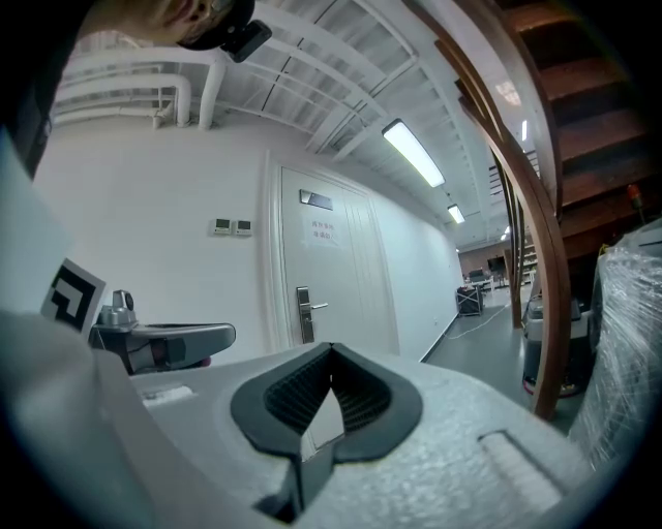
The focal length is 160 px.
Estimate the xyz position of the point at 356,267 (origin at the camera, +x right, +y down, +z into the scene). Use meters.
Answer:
(0.185, 0.019, 1.175)

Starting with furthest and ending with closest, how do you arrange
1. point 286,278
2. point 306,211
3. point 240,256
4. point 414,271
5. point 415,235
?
point 415,235 > point 414,271 > point 306,211 > point 286,278 > point 240,256

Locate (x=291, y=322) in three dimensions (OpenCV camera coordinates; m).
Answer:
(-0.220, 0.316, 0.807)

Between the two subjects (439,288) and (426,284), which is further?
(439,288)

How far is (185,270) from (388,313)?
1425 mm

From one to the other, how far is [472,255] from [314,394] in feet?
15.706

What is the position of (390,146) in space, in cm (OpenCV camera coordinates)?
(61.7, -125.2, 136.6)

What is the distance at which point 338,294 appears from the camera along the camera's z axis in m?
1.030

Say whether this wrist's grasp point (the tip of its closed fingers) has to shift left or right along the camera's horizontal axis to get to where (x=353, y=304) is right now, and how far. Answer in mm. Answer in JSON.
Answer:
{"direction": "right", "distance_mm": 158}

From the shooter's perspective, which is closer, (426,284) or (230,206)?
(230,206)

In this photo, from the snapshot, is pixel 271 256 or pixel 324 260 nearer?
pixel 271 256

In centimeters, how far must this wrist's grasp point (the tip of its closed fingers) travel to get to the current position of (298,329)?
79.9

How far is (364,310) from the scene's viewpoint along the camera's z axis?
1.138 meters

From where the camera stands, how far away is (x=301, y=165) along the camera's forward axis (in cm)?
105.8

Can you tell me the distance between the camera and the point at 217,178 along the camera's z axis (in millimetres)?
688

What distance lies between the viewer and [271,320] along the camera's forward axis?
732mm

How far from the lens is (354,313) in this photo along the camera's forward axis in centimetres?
107.5

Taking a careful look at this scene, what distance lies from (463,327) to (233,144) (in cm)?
377.5

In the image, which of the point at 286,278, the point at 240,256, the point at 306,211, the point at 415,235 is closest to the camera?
the point at 240,256

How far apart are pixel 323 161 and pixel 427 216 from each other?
228.8 centimetres

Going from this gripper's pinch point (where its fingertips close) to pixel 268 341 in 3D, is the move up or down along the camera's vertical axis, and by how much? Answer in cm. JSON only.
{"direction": "down", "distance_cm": 33.1}

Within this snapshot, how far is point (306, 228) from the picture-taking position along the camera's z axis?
0.985 meters

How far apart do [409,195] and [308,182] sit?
1.875 m

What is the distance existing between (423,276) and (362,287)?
1.229 meters

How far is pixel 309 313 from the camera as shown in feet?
2.864

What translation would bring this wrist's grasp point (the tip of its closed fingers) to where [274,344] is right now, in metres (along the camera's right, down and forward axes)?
(-0.280, 0.348, 0.605)

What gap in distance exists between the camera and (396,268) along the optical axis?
152.6 centimetres
